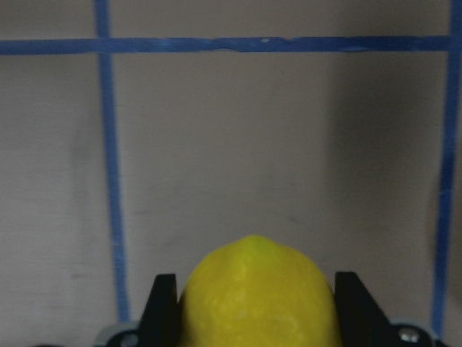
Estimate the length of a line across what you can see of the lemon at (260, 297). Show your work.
Actual size ≈ 5.0 cm
Edge pixels: (181, 297), (333, 297)
Size in the image = 333 - 181 = 152 px
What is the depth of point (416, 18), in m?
0.28
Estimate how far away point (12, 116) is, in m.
0.30
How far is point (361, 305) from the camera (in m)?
0.13
